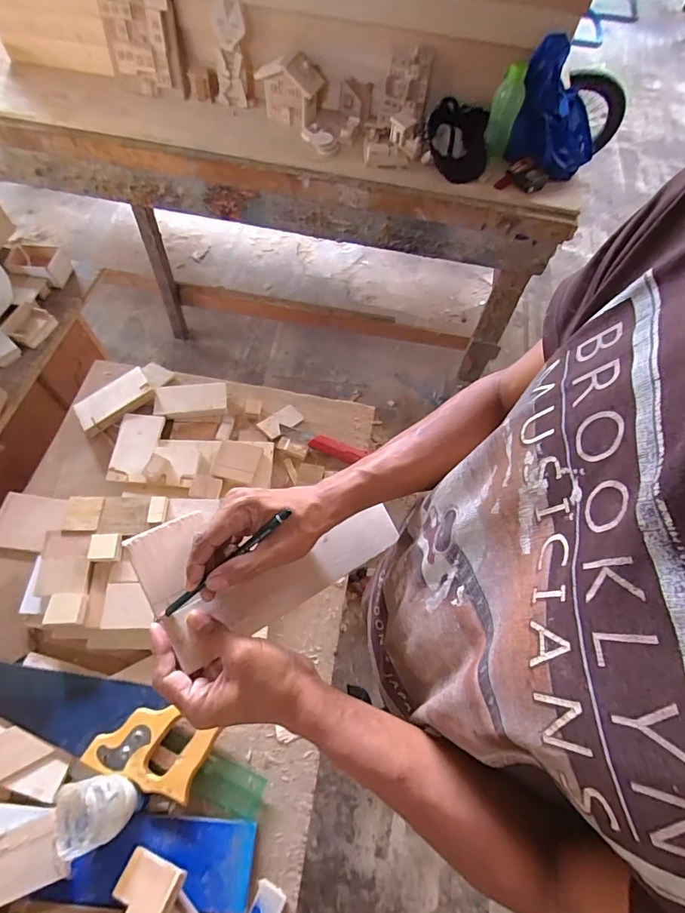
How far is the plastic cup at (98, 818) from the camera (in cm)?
50.7
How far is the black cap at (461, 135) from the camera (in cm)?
121.0
